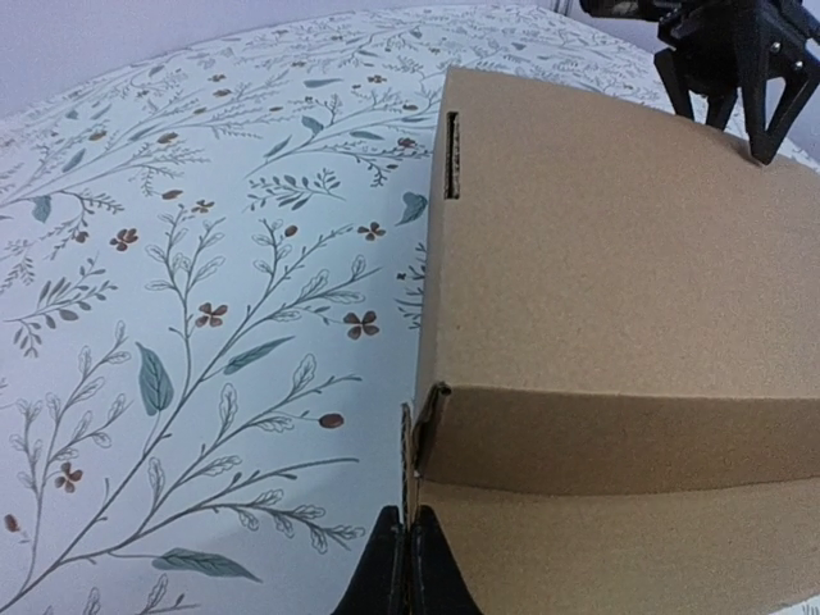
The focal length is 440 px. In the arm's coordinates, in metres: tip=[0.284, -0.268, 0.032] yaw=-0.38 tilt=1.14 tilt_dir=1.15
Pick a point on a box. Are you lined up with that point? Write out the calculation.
Box: at (613, 449)
Spot straight below the gripper: (399, 545)
Error right in the picture ~ 0.053 m
Error up in the picture ~ 0.016 m
Picture right, in the arm's axes = (cos(yaw), sin(yaw)) = (cos(-0.38), sin(-0.38)) = (0.929, -0.371)
Picture up, in the arm's axes = (-sin(yaw), cos(yaw)) = (0.371, 0.929)
Move = error right * picture right + error up * picture up = 0.053 * (0.929, -0.371) + 0.016 * (0.371, 0.929) = (0.055, -0.005) m
Target = tip + move = (0.284, -0.268) + (0.055, -0.005) = (0.339, -0.273) m
Length of the move = sqrt(0.055**2 + (-0.005)**2) = 0.055 m
Lined up (within 0.02 m)? 0.055 >= 0.02, so no
